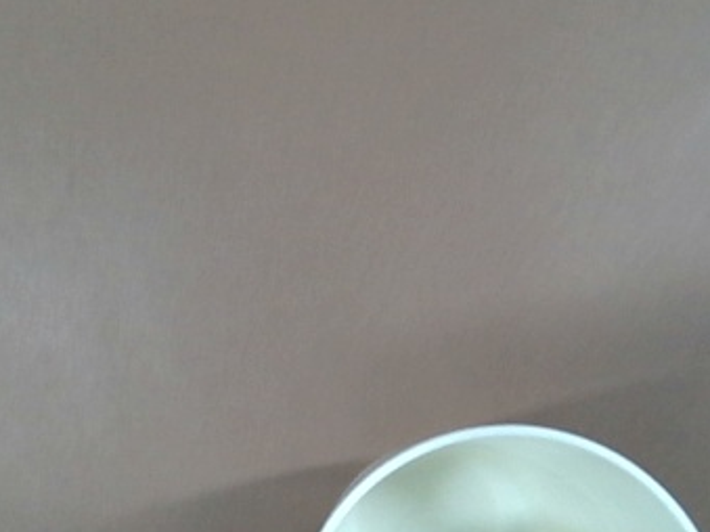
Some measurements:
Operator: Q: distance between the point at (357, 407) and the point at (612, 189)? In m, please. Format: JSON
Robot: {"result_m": 0.103}
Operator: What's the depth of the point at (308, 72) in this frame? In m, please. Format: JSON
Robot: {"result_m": 0.254}
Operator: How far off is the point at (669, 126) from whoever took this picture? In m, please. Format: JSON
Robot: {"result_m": 0.254}
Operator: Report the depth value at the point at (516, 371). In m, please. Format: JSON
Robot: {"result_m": 0.247}
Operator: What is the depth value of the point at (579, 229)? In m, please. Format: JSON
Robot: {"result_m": 0.251}
